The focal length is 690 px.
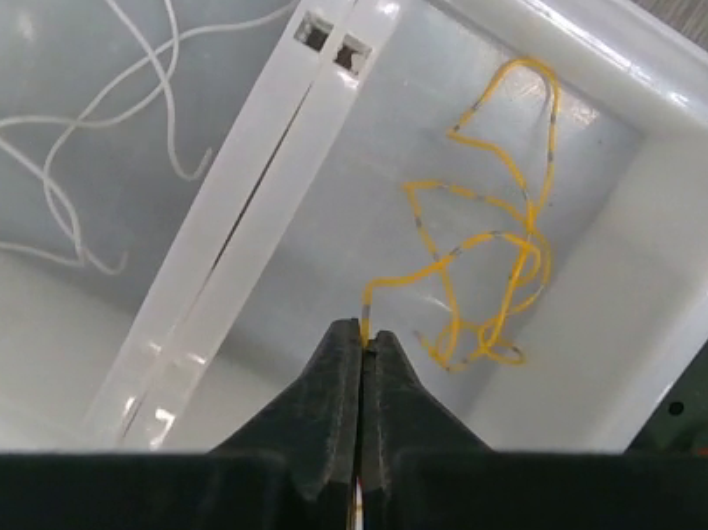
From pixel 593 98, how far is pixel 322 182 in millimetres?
96

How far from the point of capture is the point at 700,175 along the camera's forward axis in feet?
0.64

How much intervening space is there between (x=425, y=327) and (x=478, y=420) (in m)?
0.04

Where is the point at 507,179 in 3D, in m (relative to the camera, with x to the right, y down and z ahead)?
(0.054, -0.030, 0.238)

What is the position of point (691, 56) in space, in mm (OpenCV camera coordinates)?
(98, -60, 194)

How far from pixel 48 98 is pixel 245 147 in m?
0.10

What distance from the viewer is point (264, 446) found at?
83 mm

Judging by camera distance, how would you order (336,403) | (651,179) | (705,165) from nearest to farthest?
(336,403) → (705,165) → (651,179)

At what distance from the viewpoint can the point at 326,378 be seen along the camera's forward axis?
11.1 cm

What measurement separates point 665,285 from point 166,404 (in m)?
0.14

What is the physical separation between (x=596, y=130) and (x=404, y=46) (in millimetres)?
73

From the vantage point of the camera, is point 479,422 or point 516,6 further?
point 479,422

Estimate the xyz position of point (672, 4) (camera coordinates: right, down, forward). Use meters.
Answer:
(0.108, -0.088, 0.226)

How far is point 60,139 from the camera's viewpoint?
222 millimetres

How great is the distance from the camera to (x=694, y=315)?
0.17m

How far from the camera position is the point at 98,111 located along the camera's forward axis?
225 mm

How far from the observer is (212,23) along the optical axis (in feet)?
0.72

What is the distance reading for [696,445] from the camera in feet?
0.88

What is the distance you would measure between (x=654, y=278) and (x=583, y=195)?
55 millimetres

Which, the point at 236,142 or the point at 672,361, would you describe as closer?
the point at 236,142

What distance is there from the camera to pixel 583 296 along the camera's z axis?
225mm

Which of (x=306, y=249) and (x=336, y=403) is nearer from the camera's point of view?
(x=336, y=403)

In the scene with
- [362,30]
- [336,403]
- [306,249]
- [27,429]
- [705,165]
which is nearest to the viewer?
[336,403]
